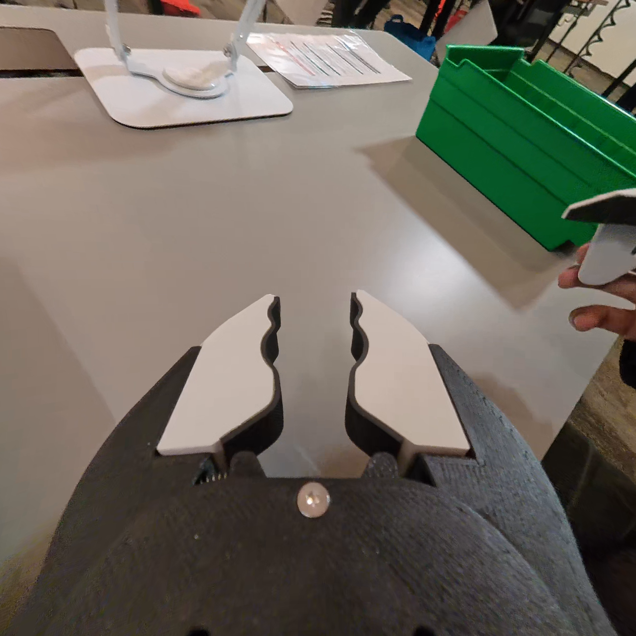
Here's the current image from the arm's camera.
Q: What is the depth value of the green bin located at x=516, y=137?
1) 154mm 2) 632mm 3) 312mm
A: 3
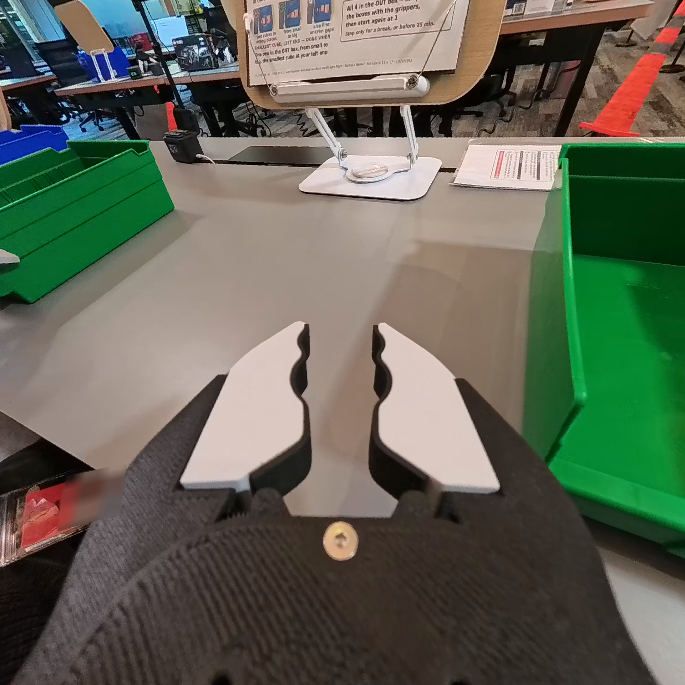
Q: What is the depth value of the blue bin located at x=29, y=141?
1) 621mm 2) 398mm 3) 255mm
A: 1
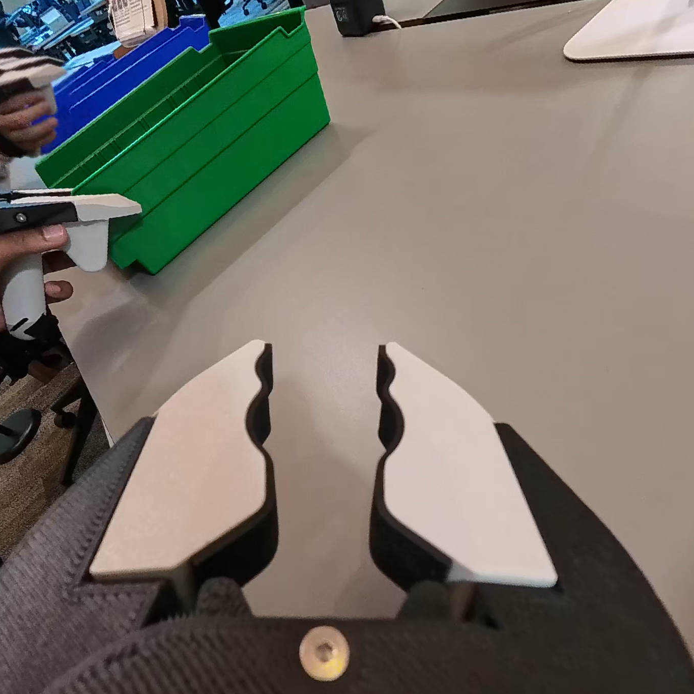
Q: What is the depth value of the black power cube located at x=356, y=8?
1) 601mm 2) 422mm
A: 1
